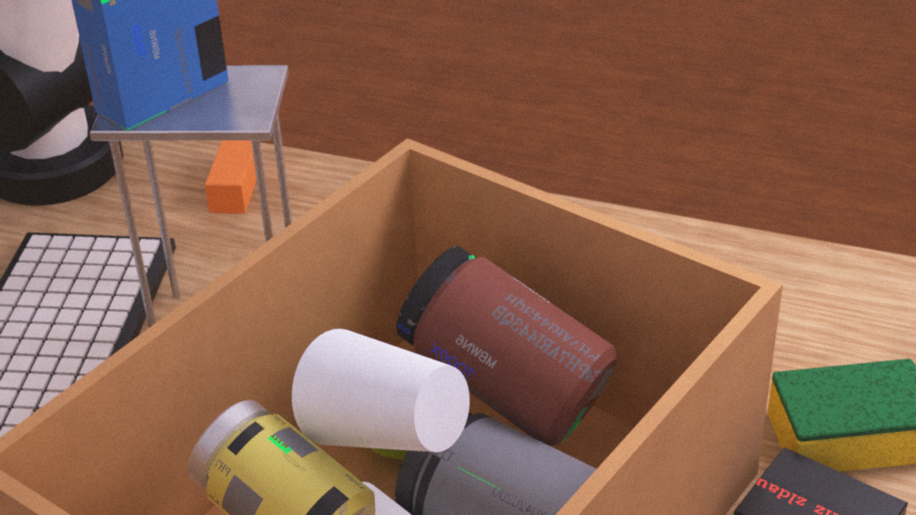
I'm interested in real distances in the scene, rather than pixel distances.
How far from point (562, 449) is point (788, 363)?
0.198m

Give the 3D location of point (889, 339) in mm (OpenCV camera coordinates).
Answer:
(333, 63, 1124)

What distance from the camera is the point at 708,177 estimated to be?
253.7cm

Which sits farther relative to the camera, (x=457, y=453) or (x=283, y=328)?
(x=283, y=328)

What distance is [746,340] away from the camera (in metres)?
0.892

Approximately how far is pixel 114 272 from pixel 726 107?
1.735m

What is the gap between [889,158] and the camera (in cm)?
256.6

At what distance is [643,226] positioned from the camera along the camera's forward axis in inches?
49.20

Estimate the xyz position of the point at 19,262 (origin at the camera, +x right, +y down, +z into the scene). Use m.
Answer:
(-0.364, 0.004, 1.209)

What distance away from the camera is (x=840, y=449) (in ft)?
3.280

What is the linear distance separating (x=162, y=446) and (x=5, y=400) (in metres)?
0.202

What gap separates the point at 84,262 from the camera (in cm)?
121.2

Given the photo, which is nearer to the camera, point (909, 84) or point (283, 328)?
point (283, 328)

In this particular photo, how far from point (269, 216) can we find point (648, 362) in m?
0.289

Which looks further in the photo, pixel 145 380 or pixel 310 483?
pixel 145 380

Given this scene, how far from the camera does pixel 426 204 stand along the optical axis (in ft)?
3.508

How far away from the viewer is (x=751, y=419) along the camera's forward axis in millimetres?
960
